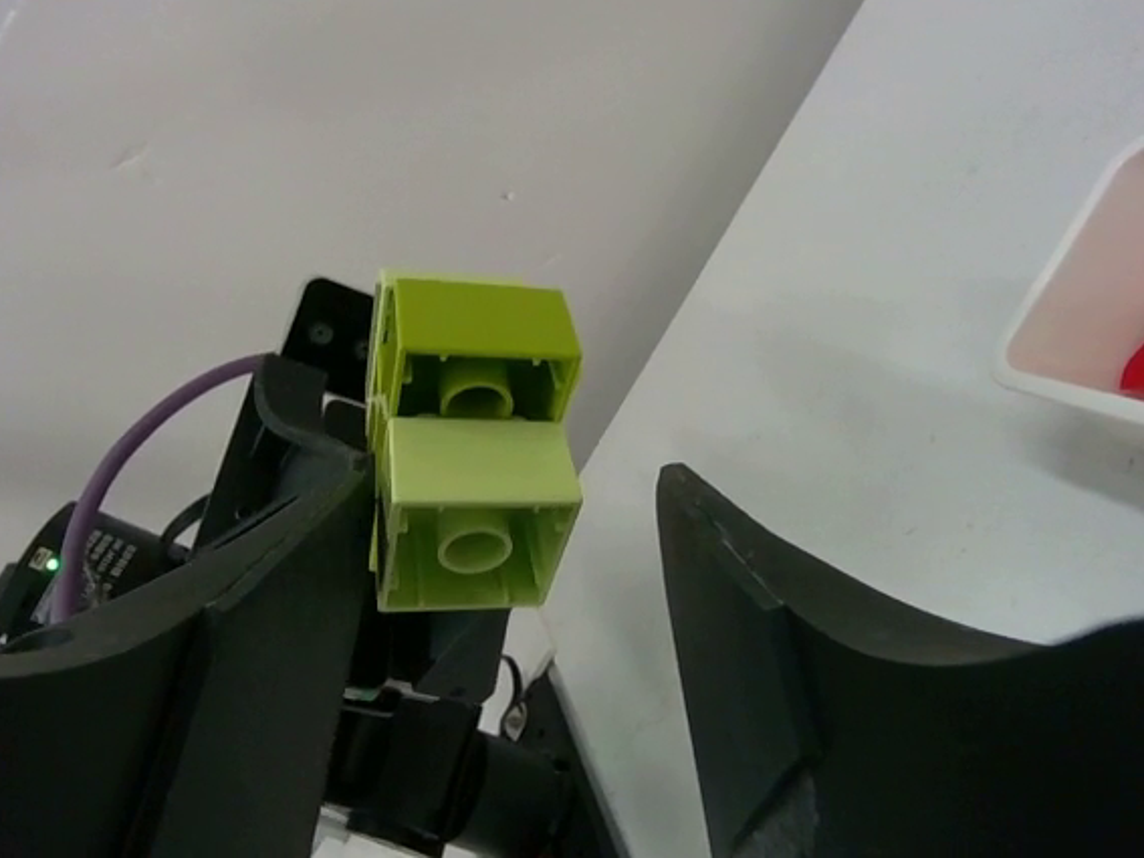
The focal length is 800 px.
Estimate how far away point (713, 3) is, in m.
0.699
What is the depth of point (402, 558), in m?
0.141
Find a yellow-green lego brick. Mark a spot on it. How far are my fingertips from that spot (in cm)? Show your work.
Where the fingertips would meet: pixel (514, 482), depth ≈ 14.9 cm
Yellow-green lego brick: pixel (483, 495), depth ≈ 12.9 cm
Ahead = object depth - fingertip depth = 12.9 - 14.9 = -2.0 cm
Right of the fingertips ≈ -0.4 cm
Down from the fingertips ≈ 0.0 cm
Distance = √(ahead² + right² + down²) = √((-2.0)² + (-0.4)² + 0.0²) = 2.0 cm
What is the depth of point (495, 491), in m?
0.130
